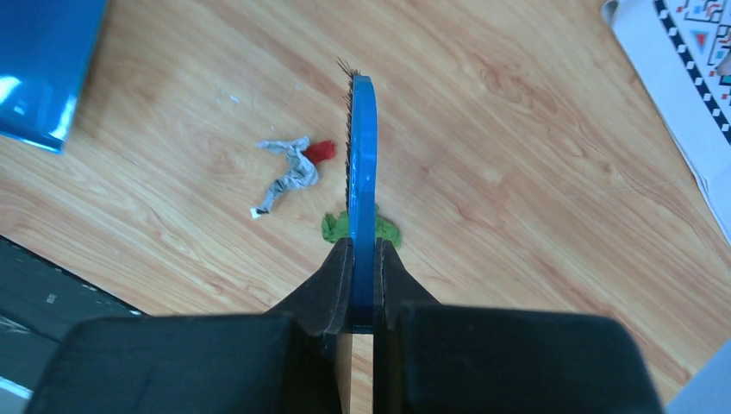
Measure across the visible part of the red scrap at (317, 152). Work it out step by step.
Physical span ≈ 2.6 cm
Edge pixels: (307, 157), (335, 145)
Apparent span = √((335 - 307)² + (157 - 145)²) = 30 px
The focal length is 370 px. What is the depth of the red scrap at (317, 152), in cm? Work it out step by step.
Depth = focal length · physical span / apparent span = 370 · 2.6 / 30 = 32.1 cm
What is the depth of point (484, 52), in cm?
32.1
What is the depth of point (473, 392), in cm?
3.0
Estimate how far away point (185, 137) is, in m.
0.312
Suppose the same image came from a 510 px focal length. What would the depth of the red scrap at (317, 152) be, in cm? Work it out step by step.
Depth = focal length · physical span / apparent span = 510 · 2.6 / 30 = 44.2 cm
